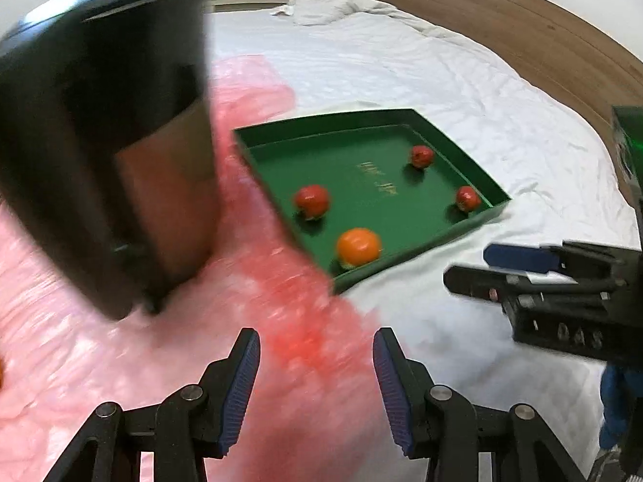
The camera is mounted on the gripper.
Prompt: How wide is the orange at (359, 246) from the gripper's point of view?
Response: 4 centimetres

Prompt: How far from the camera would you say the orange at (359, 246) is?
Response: 24 centimetres

